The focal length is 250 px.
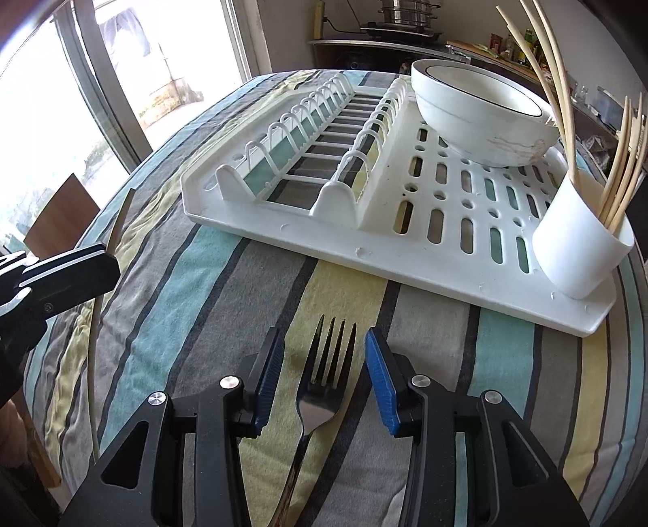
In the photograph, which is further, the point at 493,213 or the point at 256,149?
the point at 256,149

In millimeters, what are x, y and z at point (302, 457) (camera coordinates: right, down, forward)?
(-10, 91, 97)

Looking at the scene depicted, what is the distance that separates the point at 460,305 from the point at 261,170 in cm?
18.2

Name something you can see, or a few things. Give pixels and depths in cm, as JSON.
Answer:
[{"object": "striped tablecloth", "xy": [170, 307], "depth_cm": 14.7}, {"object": "silver metal fork", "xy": [324, 389], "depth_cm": 11.4}]

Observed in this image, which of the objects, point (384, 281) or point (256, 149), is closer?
point (384, 281)

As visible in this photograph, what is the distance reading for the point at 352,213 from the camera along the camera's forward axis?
14.1 centimetres

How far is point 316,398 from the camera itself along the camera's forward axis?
0.11 meters

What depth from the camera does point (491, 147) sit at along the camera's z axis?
0.14 meters

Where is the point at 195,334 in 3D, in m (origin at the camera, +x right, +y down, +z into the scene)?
(-0.077, 0.038, 0.136)

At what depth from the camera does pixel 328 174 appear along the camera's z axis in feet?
0.61

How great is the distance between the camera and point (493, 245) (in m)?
0.14

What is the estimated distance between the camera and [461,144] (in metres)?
0.17

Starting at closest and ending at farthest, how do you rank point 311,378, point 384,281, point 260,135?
1. point 311,378
2. point 384,281
3. point 260,135

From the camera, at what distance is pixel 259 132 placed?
23.7cm

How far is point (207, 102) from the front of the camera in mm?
2179

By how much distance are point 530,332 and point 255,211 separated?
200mm

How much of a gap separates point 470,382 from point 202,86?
3201 mm
